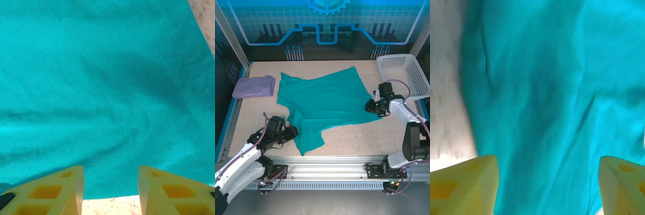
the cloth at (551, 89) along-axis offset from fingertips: 7.4 centimeters
